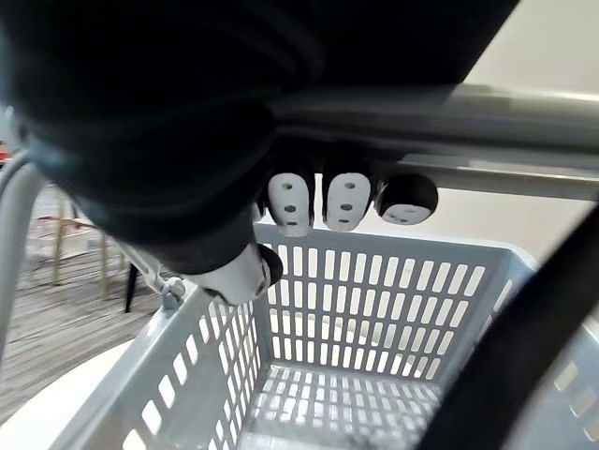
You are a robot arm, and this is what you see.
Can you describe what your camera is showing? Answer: A dark robotic hand with pale fingertip pads is over an empty-looking grey slotted basket, with metal bars nearby and a grey floor in the background.
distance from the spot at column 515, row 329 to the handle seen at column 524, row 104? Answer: 6.7 centimeters
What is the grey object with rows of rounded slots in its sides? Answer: It is a plastic basket.
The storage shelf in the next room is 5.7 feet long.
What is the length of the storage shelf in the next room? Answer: 5.7 feet
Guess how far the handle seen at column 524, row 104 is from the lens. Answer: 6.2 centimeters
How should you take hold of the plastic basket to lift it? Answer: Grip it firmly by the rim.
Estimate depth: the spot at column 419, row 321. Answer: 29.6 centimeters
